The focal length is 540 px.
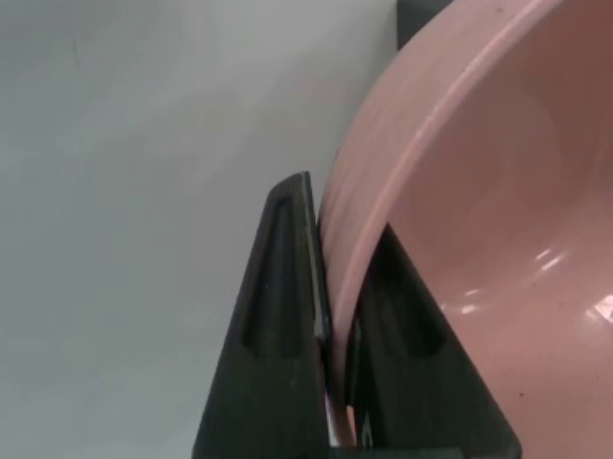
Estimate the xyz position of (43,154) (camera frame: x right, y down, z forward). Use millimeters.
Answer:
(-58, -16, 114)

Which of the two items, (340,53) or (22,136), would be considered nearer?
(22,136)

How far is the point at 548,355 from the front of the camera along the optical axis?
15.8 cm

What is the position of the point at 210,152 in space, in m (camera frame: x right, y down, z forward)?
(-0.026, -0.021, 0.144)

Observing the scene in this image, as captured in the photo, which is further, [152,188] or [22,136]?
[152,188]

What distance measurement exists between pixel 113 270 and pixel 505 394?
0.115 metres

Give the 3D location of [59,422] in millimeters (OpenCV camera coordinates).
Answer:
(-80, 62, 169)

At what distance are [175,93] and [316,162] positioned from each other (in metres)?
0.061

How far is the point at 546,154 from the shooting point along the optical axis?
0.484 feet

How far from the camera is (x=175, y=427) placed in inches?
8.51

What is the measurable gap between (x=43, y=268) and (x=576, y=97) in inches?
5.51

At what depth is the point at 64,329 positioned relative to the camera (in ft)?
0.483

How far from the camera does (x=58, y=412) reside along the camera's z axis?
0.166m

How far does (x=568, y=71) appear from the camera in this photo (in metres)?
0.131

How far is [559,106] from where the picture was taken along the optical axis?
139mm

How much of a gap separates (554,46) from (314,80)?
0.062 meters

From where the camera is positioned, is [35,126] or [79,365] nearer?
[35,126]

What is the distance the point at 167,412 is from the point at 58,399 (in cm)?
5.3

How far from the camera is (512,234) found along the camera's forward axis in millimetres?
158

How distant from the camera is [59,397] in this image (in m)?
0.162

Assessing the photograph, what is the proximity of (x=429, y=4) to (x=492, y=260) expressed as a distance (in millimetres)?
77
